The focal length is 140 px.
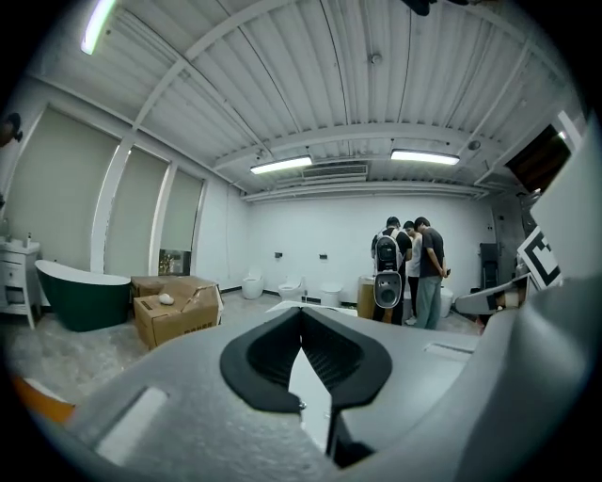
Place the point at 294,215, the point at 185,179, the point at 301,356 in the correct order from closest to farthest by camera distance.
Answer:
1. the point at 301,356
2. the point at 185,179
3. the point at 294,215

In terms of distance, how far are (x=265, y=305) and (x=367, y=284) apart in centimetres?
203.5

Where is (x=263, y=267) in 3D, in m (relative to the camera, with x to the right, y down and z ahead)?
(-0.995, 0.790, 3.687)

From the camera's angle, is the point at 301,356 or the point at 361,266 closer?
the point at 301,356

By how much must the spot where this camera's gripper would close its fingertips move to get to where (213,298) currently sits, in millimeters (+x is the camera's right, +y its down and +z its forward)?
(-992, 633, 1282)

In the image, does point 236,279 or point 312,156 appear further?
point 236,279

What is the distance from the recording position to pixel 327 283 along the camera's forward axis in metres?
2.945

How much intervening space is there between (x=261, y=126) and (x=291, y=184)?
165.1 centimetres

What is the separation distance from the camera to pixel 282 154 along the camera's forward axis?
2.534m

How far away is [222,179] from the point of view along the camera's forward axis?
10.184 feet

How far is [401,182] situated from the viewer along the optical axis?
8.123 feet

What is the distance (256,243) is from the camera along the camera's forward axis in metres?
3.868

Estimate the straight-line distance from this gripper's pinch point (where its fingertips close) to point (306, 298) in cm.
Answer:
316.7

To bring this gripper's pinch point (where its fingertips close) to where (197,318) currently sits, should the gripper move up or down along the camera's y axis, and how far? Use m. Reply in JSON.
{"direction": "down", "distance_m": 0.763}

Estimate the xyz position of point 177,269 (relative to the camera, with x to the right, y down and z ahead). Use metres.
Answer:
(-2.461, 0.626, 2.272)

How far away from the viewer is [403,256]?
1.583m

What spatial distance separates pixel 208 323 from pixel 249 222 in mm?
3143

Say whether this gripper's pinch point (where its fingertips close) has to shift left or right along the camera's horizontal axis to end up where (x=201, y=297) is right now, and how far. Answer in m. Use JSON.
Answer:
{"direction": "left", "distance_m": 1.055}

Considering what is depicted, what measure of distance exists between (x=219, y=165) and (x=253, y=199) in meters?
1.345

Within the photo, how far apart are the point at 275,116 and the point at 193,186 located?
2217 millimetres

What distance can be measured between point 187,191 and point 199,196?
31.3 centimetres

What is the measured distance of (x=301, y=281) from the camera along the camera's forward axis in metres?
2.991

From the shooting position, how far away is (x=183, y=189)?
2.315 meters

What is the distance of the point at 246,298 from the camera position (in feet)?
9.931

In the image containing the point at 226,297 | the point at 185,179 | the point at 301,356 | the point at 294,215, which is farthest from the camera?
the point at 294,215

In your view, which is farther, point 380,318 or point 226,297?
point 226,297

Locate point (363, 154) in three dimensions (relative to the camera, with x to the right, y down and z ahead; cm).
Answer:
(114.1, -152.9, 226.9)
